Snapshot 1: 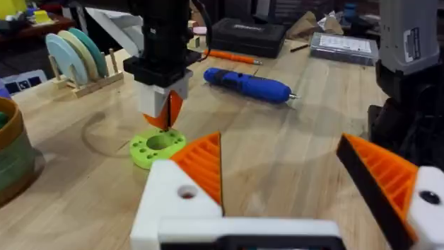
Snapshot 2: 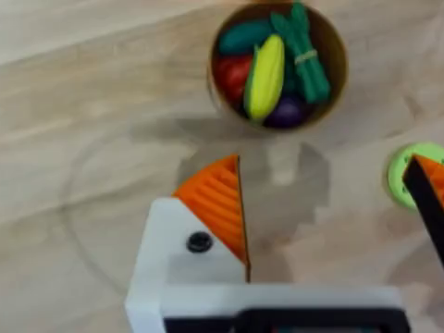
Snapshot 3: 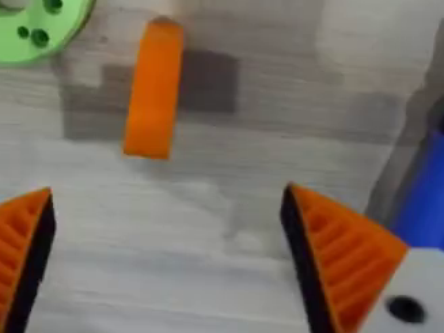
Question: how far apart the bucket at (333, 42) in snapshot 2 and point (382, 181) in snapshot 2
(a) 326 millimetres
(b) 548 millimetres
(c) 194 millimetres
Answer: c

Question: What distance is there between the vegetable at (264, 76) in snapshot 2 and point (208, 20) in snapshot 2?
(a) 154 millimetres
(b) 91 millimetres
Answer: a

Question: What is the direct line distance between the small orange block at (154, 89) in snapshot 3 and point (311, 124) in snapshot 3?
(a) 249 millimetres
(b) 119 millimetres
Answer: b

